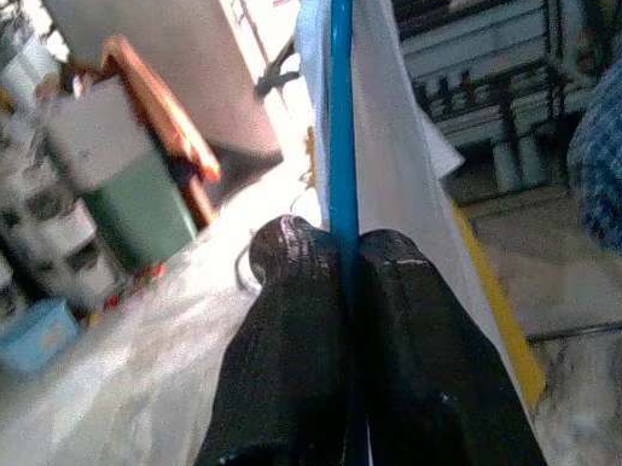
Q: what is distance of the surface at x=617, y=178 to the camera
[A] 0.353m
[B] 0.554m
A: [B] 0.554m
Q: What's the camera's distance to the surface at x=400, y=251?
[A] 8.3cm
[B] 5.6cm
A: [A] 8.3cm
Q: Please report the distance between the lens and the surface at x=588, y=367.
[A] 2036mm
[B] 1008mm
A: [B] 1008mm
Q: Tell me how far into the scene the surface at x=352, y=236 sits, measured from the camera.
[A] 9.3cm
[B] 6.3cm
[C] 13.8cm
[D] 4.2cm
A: [A] 9.3cm
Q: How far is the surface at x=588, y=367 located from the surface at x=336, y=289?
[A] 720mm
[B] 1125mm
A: [B] 1125mm
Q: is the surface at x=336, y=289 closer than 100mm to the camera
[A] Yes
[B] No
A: [A] Yes
